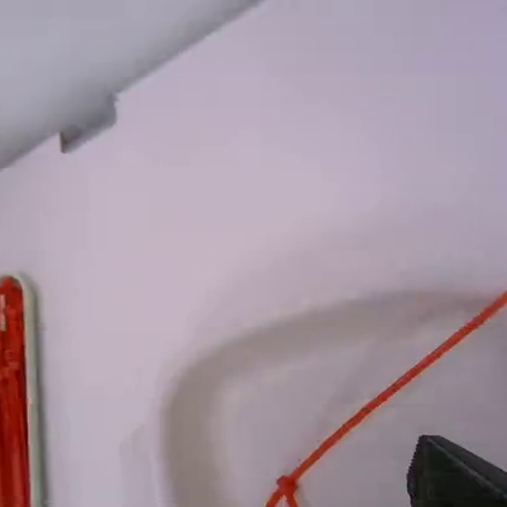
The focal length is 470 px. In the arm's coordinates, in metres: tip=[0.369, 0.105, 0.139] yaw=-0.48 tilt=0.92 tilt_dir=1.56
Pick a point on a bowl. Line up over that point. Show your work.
Bowl: at (196, 398)
Where the gripper would land: (367, 459)
Gap right in the picture ≈ -0.088 m
Gap up in the picture ≈ 0.034 m
Picture right, in the arm's axes = (cos(yaw), sin(yaw)) = (cos(-0.48), sin(-0.48)) = (0.887, -0.462)
Picture up, in the arm's axes = (-sin(yaw), cos(yaw)) = (0.462, 0.887)
Move = gap right × picture right + gap up × picture up = -0.088 × (0.887, -0.462) + 0.034 × (0.462, 0.887) = (-0.062, 0.071) m
Target = tip + move = (0.369, 0.105) + (-0.062, 0.071) = (0.307, 0.176) m
Length of the move = √((-0.062)² + 0.071²) = 0.094 m
Lined up before moving (within 0.02 m)? 0.094 ≥ 0.02, so no
